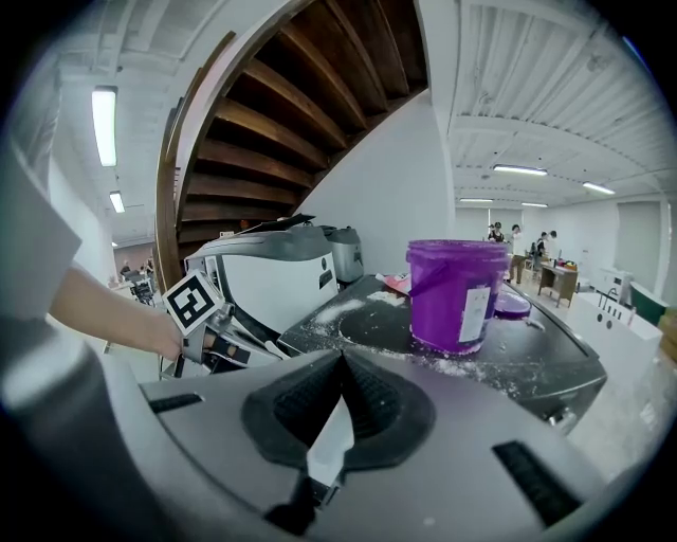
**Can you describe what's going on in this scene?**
A gripper is in the foreground, facing a dark tabletop with a purple bucket and scattered white powder or bits on it. A person's arm reaches in from the left near a black-and-white square marker, and a wooden staircase rises behind. People are gathered around the far side of a bright, white-walled room.

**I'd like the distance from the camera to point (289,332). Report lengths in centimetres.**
29.8

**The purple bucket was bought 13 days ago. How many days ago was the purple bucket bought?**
The purple bucket was bought 13 days ago.

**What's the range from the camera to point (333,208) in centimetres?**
164.3

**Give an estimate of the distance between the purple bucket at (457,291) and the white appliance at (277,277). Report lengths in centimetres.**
47.3

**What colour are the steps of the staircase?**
Dark brown

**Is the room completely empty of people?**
No, several people can be seen in the background.

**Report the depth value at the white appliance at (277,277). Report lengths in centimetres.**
49.1

